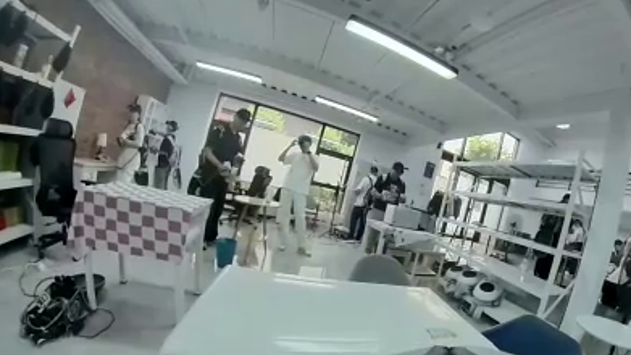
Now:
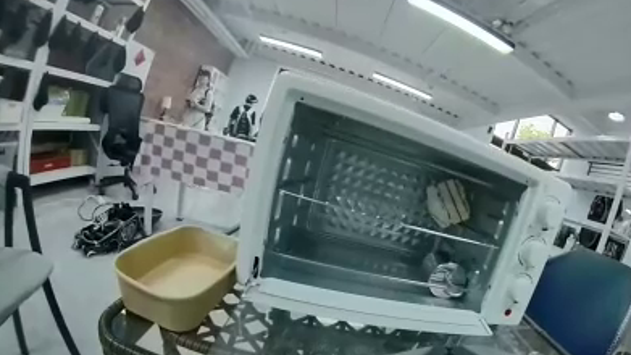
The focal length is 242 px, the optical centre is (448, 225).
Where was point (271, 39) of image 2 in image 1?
[209, 65]
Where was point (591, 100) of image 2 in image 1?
[537, 119]
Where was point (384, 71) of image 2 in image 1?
[328, 95]
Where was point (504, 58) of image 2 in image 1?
[448, 82]
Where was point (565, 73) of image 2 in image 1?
[510, 93]
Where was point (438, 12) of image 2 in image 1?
[377, 38]
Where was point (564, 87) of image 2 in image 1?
[509, 108]
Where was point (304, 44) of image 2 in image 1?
[243, 69]
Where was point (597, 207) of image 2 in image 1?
[548, 224]
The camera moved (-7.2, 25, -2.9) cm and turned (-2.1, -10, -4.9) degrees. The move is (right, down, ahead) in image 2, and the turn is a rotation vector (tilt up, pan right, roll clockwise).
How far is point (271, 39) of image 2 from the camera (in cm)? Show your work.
Same point in image 1: (209, 65)
Lens distortion: too large to triangulate
Depth by eye ≈ 307.0 cm
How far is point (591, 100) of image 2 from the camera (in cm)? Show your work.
Same point in image 1: (537, 119)
Lens distortion: too large to triangulate
Depth by eye ≈ 286.8 cm
